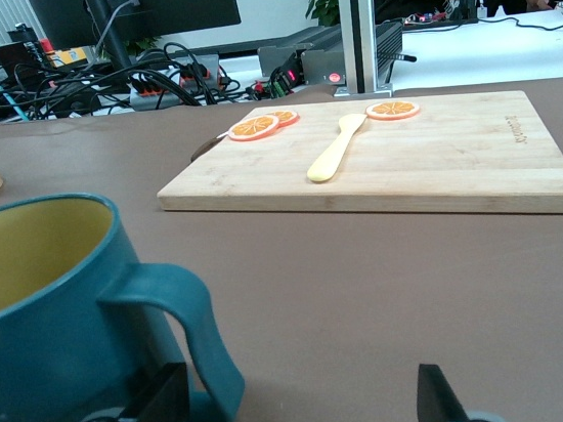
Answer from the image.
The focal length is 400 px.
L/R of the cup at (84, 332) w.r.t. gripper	left
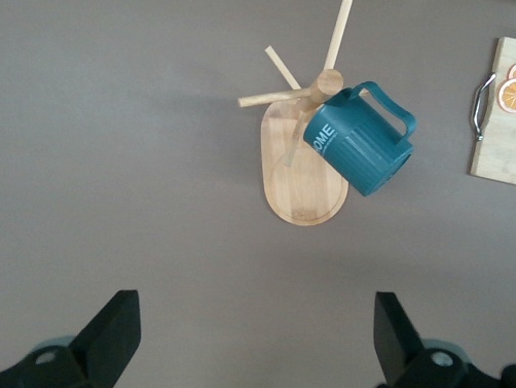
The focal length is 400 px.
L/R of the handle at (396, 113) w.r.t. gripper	right
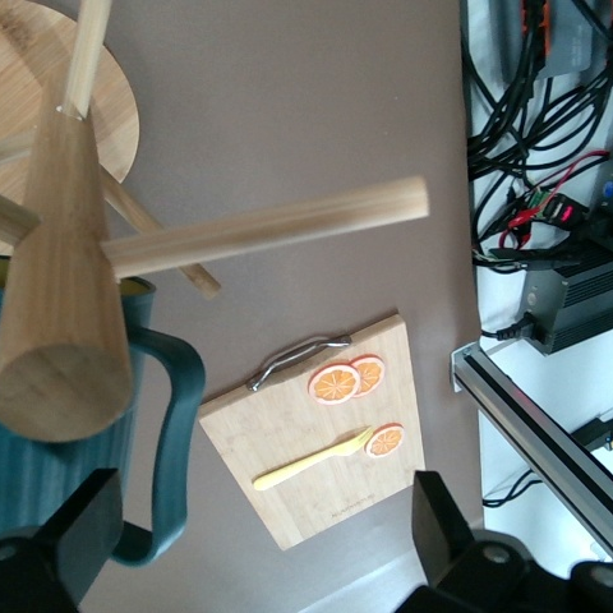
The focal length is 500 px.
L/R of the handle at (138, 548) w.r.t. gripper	left
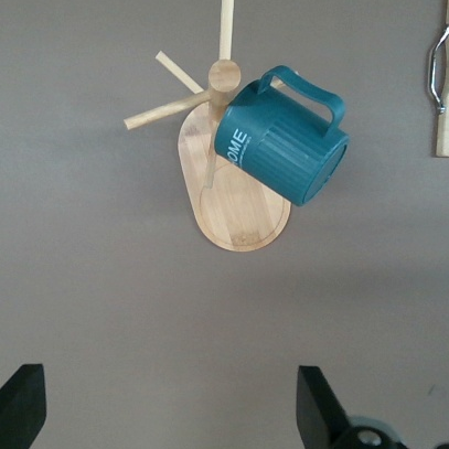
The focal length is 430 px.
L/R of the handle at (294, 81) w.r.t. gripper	right
